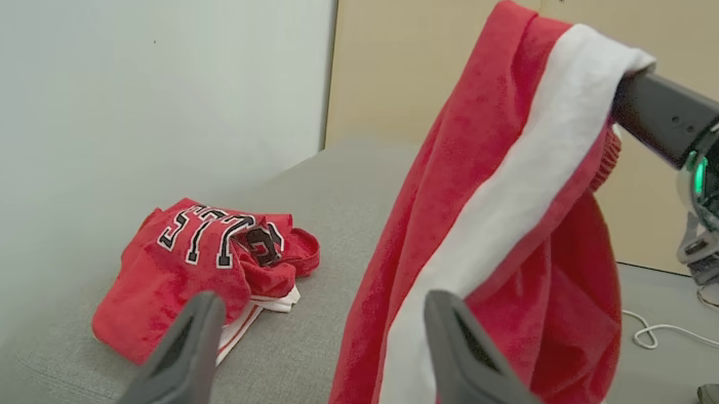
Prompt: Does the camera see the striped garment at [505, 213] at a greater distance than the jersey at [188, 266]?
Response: no

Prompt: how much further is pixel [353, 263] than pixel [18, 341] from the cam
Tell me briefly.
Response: By about 13.4 cm.

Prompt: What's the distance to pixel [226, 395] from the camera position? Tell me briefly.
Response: It's 36.7 cm away.

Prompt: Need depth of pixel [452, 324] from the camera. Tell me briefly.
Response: It's 9.6 cm away.

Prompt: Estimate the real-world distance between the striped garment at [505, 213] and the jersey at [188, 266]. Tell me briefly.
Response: My estimate is 28.1 cm.

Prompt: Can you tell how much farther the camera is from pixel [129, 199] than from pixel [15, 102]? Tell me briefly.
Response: 24.0 cm, approximately.

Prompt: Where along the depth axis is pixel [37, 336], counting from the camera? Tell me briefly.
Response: Estimated at 41.2 cm.

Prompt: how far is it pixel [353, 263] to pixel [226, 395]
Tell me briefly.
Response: About 21.9 cm, straight-line.

